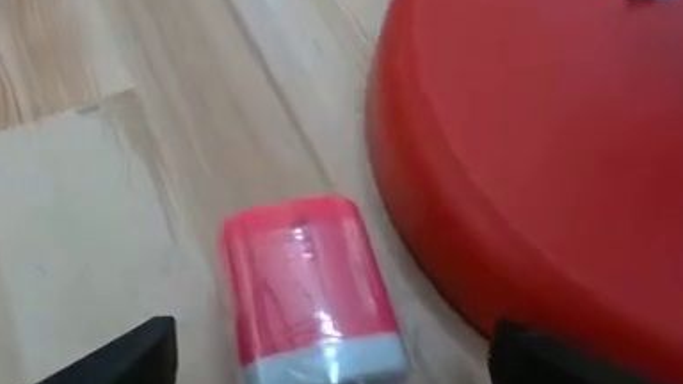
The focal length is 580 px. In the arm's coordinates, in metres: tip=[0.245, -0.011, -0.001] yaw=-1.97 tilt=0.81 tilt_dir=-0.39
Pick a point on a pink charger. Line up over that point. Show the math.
Pink charger: at (308, 306)
Where the gripper would land: (338, 343)
Error right in the picture ≈ -0.006 m
Error up in the picture ≈ 0.002 m
Picture right, in the arm's axes = (cos(yaw), sin(yaw)) = (cos(-1.97), sin(-1.97)) = (-0.389, -0.921)
Picture up, in the arm's axes = (-sin(yaw), cos(yaw)) = (0.921, -0.389)
Move = error right · picture right + error up · picture up = -0.006 · (-0.389, -0.921) + 0.002 · (0.921, -0.389) = (0.004, 0.005) m
Target = tip + move = (0.245, -0.011) + (0.004, 0.005) = (0.249, -0.006) m
Length of the move = √(0.004² + 0.005²) = 0.006 m
Already lined up (within 0.02 m)? 0.006 < 0.02, so yes
